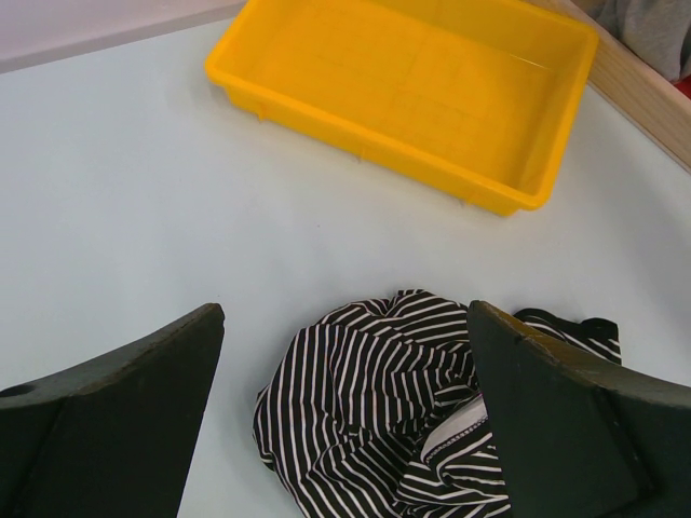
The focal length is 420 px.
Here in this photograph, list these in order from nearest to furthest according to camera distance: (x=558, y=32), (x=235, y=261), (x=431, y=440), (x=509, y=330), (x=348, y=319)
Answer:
(x=509, y=330), (x=431, y=440), (x=348, y=319), (x=235, y=261), (x=558, y=32)

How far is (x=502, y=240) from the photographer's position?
45.1 centimetres

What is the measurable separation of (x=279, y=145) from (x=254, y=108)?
48 millimetres

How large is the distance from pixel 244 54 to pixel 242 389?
0.363 metres

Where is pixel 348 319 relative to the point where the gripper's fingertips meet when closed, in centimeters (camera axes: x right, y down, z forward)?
(0.1, 3.4, 22.9)

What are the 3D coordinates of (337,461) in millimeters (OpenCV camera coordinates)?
(-10, 164, 346)

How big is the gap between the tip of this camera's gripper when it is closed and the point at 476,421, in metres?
0.173

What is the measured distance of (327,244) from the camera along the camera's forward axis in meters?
0.440

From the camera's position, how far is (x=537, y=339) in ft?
0.344

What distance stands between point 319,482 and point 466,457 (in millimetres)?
132

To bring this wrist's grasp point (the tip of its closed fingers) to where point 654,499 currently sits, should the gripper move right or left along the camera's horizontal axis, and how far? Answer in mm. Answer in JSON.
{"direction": "right", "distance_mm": 48}

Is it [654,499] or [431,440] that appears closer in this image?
[654,499]

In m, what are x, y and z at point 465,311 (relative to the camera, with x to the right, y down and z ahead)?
(0.110, 0.046, 0.396)

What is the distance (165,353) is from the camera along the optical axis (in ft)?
0.336

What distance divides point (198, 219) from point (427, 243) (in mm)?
242

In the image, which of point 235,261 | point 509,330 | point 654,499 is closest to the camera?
point 654,499

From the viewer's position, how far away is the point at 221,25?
0.533 meters

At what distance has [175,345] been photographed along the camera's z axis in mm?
108

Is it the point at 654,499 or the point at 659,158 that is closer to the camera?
the point at 654,499

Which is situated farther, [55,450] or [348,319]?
[348,319]

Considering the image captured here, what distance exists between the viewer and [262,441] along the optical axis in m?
0.341

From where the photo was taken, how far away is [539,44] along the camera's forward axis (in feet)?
1.646

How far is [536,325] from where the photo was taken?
402 mm

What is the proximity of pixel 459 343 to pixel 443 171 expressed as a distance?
16.5 cm

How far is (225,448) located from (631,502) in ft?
1.203

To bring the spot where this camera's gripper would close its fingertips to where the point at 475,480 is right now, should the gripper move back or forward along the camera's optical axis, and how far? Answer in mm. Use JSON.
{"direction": "forward", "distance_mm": 112}

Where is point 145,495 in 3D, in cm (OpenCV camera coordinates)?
(-4.5, 5.2, 9.3)
